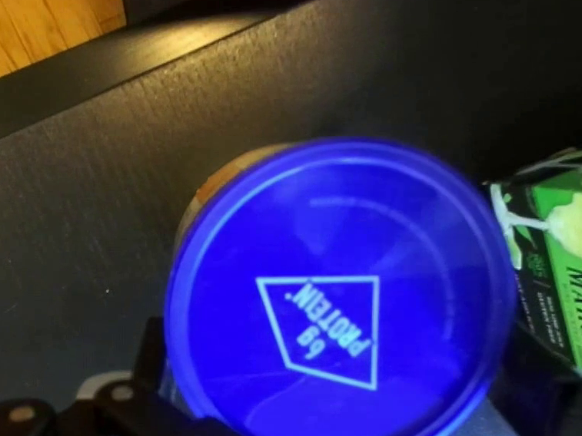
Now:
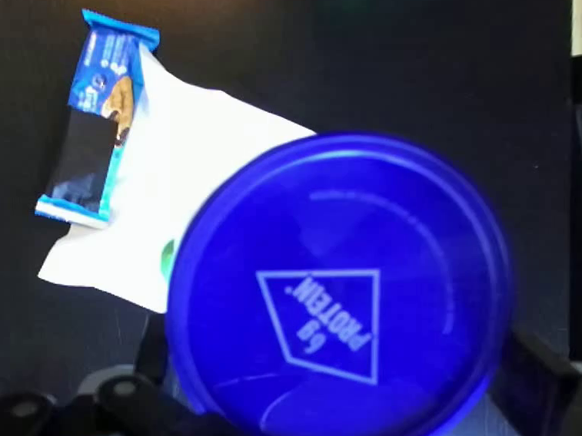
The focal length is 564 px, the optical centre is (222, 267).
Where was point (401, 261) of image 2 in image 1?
moved
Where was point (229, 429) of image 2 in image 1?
on the gripper
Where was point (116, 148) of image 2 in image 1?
out of view
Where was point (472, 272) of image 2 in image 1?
moved
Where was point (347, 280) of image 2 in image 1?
moved
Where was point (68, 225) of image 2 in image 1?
out of view
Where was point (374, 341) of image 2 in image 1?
moved
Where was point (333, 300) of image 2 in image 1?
moved
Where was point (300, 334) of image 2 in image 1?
moved
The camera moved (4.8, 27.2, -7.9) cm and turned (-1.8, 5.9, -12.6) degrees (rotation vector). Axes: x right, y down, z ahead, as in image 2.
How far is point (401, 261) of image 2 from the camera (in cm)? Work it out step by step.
Match in image 1: it moved, so can't triangulate
Estimated depth ~ 15.0 cm
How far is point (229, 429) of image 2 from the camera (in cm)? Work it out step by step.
Match in image 1: it moves with the camera, so can't triangulate
Estimated depth ~ 9.6 cm
